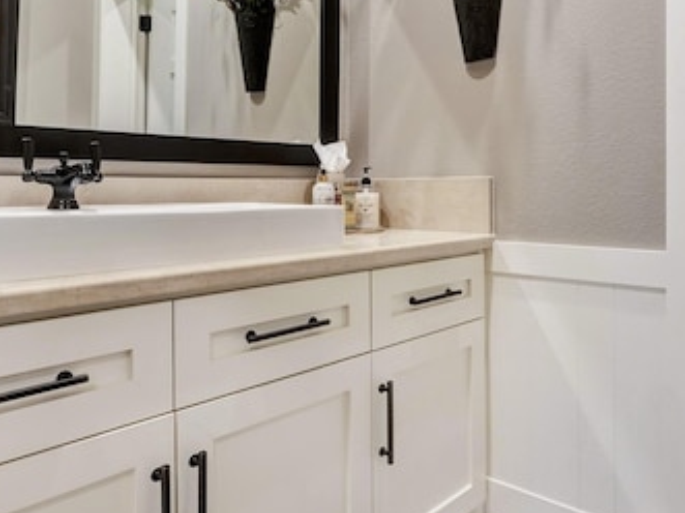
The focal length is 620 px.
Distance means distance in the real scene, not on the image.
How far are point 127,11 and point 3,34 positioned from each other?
28 centimetres

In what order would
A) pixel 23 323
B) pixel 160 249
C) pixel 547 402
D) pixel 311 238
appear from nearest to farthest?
pixel 23 323 → pixel 160 249 → pixel 311 238 → pixel 547 402

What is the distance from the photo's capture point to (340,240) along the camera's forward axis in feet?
4.68

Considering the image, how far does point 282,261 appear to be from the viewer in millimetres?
1178

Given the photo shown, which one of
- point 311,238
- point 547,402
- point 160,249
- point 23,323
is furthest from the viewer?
point 547,402

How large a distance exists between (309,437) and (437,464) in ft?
1.48

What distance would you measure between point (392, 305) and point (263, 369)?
1.17 ft

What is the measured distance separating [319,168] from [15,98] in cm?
84

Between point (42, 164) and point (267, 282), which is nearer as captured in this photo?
point (267, 282)

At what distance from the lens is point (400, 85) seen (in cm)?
187

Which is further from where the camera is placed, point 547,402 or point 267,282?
point 547,402

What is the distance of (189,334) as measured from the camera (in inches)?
42.8

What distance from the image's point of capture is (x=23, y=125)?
140cm

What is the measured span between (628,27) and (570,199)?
44 centimetres

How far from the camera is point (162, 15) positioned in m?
1.59

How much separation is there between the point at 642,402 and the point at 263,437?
0.87 meters

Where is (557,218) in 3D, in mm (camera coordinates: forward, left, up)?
(1526, -555, 98)

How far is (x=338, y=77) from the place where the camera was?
199 centimetres

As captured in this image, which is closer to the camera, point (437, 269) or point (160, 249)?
point (160, 249)

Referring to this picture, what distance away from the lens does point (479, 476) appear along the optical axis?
1726 millimetres

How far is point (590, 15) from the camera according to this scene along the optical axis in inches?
55.1

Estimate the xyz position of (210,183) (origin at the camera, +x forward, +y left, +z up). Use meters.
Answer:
(1.71, 0.34, 0.20)

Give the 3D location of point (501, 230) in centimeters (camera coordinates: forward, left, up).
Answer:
(165, -44, 7)
